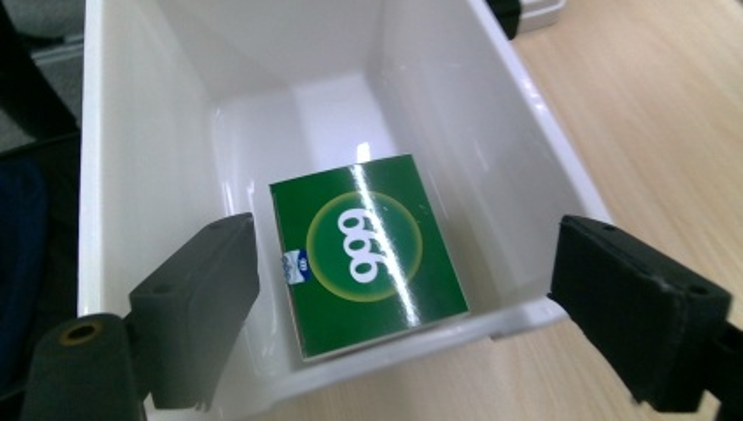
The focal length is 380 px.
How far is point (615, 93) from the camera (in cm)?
31.8
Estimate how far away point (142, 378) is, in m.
0.067
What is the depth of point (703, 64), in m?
0.330
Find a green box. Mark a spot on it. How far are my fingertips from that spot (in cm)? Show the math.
Where the fingertips would meet: at (401, 232), depth ≈ 11.2 cm
Green box: at (372, 283), depth ≈ 17.0 cm
Ahead = object depth − fingertip depth = 17.0 − 11.2 = 5.8 cm
Right of the fingertips ≈ -0.8 cm
Down from the fingertips ≈ 2.6 cm
Total distance = √(ahead² + right² + down²) = √(5.8² + (-0.8)² + 2.6²) = 6.4 cm
